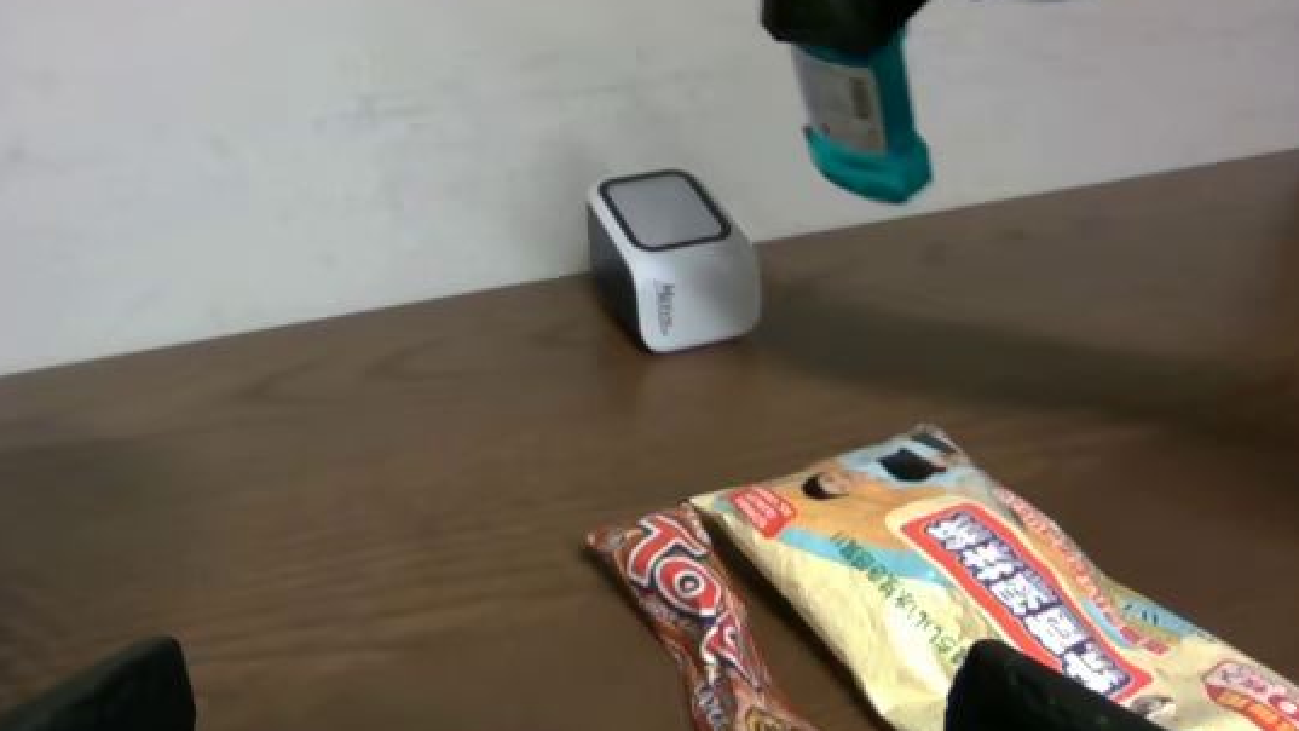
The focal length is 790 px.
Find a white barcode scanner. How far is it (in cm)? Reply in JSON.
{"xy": [673, 257], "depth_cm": 49.7}
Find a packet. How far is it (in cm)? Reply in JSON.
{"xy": [922, 565], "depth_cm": 28.3}
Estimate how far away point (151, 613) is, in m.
0.34
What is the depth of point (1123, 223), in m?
0.67
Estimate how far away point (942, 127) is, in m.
0.68
